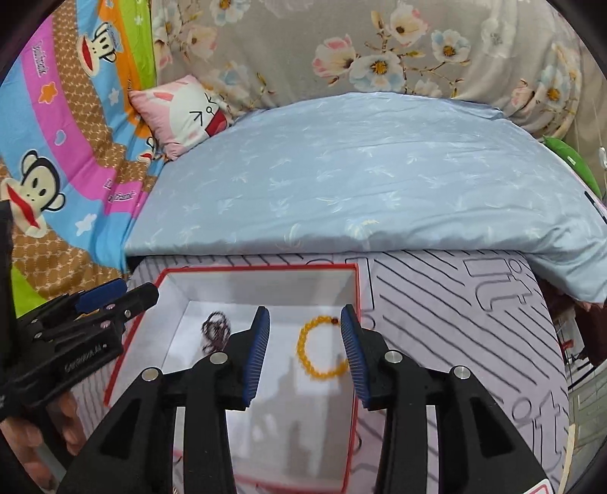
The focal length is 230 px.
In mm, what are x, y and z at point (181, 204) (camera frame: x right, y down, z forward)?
(-251, -104, 426)

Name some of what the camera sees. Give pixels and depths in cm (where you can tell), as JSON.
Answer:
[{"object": "light blue quilt", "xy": [360, 171], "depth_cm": 38.3}, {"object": "yellow bead bracelet", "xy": [322, 353]}, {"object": "dark purple bead necklace", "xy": [214, 330]}, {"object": "pink cat pillow", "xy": [186, 110], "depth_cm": 67.9}, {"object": "mat", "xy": [455, 304], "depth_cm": 21.6}]

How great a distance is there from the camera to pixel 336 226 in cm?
29.0

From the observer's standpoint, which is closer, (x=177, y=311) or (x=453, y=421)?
(x=453, y=421)

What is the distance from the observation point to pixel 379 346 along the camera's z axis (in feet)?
0.28

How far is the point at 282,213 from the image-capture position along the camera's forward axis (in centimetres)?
33.2

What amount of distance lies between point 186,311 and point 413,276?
291 mm

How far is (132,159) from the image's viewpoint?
556 millimetres

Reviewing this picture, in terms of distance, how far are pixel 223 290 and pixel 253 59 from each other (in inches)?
37.00

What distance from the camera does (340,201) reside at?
327mm

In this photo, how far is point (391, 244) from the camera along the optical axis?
0.900 ft

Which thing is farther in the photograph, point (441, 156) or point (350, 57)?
point (350, 57)

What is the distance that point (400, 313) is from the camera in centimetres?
22.6

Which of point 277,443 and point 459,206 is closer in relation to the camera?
point 277,443

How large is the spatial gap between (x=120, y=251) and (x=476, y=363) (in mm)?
592

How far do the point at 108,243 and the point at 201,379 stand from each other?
49.7 centimetres

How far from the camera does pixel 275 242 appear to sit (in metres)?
0.30

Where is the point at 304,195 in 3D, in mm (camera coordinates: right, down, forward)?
(-1, -92, 354)
